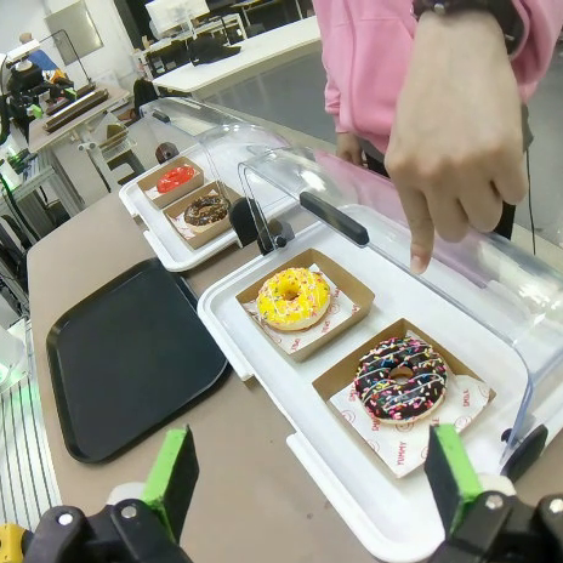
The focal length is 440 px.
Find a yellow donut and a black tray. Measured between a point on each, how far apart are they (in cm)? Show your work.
Yellow donut: pixel (295, 297), depth ~ 57.2 cm
Black tray: pixel (132, 354), depth ~ 61.1 cm
Offset in the image plane ~ 25.3 cm
Depth offset = 61.1 - 57.2 = 3.9 cm
Straight-line distance = sqrt(offset in the image plane**2 + depth offset**2) = sqrt(25.3**2 + 3.9**2) = 25.6 cm
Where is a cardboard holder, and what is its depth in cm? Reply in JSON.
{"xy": [359, 294], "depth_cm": 53.8}
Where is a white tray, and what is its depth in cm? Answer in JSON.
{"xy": [388, 512], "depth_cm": 36.1}
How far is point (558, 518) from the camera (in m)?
0.077
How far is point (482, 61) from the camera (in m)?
0.212
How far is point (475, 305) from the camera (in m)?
0.291
